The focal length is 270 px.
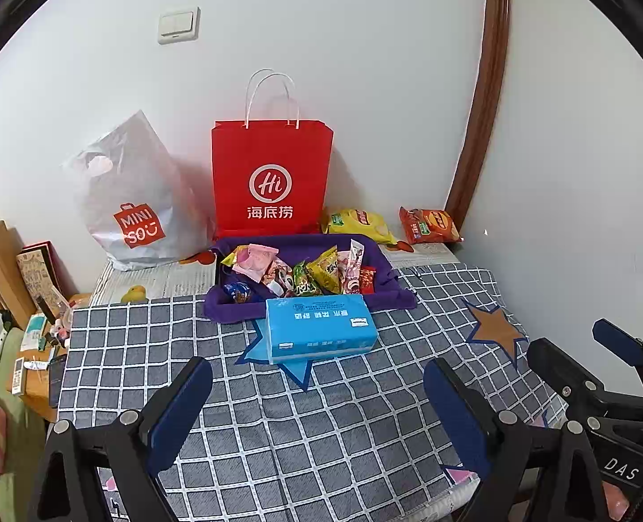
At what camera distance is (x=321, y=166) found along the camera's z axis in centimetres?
51.7

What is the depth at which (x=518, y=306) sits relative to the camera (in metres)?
0.590

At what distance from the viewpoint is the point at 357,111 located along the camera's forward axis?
0.588 metres

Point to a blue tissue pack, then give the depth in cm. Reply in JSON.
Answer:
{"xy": [321, 327], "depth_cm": 37.2}

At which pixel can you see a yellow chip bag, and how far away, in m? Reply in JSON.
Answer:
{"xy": [359, 224], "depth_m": 0.660}

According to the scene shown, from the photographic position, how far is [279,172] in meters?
0.511

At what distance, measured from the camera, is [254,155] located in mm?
478

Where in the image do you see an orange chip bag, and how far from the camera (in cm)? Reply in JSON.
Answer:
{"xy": [428, 225], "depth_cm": 72.5}

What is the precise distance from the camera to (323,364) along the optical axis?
1.269 feet

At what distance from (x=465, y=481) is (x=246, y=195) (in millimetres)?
621

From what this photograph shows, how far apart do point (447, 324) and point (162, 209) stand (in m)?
0.578

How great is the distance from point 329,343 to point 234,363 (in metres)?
0.142

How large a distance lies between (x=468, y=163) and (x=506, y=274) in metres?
0.343

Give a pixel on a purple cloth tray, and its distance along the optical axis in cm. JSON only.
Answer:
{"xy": [381, 260], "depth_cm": 56.1}

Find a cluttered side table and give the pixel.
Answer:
(42, 358)

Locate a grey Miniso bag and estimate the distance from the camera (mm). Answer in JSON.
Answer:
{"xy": [132, 198], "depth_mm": 395}

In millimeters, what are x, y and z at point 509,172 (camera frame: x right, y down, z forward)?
(511, -253, 592)

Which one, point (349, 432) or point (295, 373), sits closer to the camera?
point (349, 432)

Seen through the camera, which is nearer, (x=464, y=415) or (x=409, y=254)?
(x=464, y=415)

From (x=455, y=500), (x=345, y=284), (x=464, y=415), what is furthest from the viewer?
(x=345, y=284)

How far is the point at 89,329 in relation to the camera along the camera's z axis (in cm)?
33.8

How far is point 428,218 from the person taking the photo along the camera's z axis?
0.742m

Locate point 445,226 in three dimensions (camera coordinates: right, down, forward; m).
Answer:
(0.358, -0.104, 0.736)
